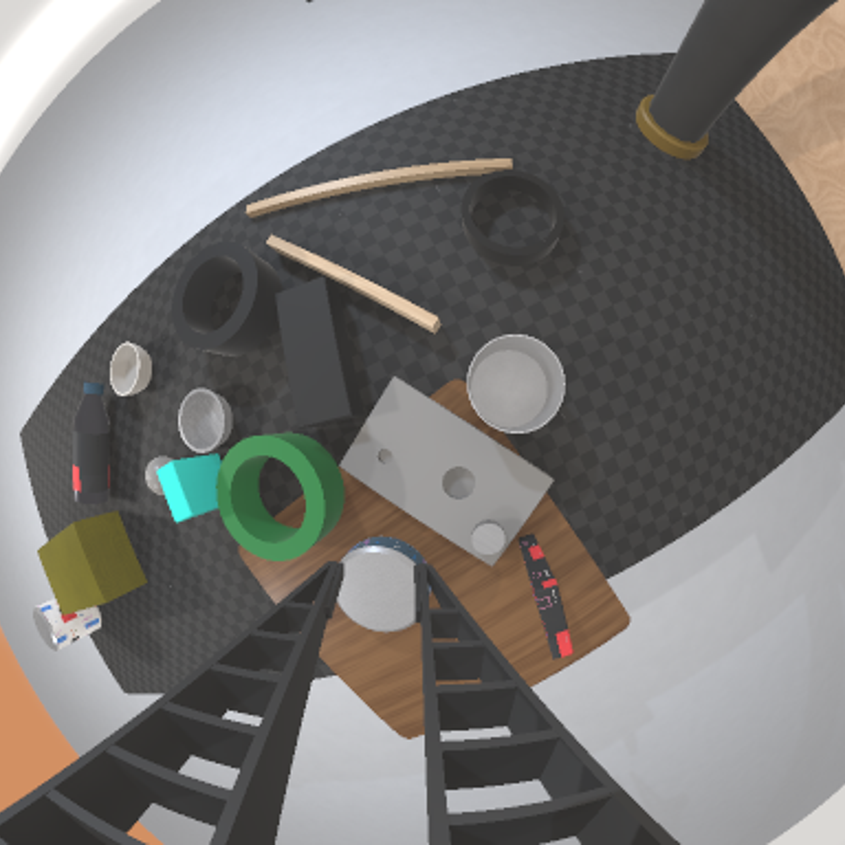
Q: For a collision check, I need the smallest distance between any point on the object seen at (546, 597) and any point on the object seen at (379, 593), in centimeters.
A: 8.2
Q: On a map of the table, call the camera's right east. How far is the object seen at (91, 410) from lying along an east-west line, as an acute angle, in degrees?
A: 82
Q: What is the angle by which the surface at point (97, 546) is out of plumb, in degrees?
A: 1
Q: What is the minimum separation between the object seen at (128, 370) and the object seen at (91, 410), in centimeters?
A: 2.7
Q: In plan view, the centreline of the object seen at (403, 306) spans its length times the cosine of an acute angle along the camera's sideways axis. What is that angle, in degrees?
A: 31
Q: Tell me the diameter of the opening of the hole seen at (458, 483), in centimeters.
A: 2.7
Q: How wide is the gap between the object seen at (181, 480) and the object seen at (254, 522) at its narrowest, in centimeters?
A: 1.5
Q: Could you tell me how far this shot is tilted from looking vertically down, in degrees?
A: 8
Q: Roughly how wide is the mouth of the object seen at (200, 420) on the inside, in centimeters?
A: 5.8
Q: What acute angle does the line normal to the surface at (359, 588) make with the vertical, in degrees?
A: 0
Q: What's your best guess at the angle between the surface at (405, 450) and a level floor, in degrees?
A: 0
